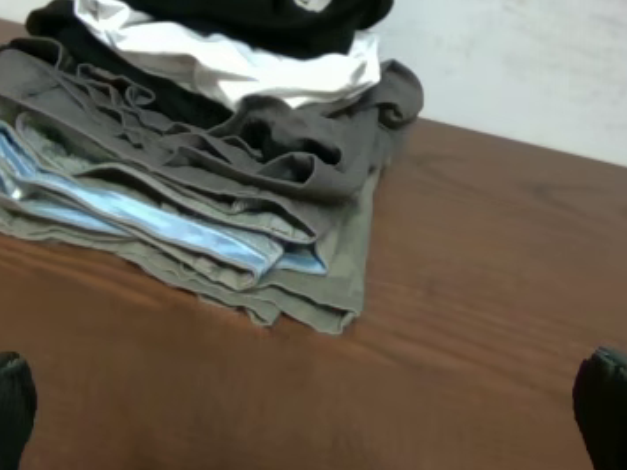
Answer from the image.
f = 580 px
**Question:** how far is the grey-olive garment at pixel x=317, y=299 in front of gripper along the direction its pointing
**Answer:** approximately 7.5 inches

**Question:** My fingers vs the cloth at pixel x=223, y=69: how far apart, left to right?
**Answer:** 2.1 inches left

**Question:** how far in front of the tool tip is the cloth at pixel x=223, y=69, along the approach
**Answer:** approximately 11.2 inches

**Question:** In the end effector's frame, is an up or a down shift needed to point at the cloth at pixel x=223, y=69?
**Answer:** down

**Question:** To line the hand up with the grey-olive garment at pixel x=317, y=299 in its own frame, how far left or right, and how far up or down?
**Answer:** 0.2 inches right and 5.2 inches down

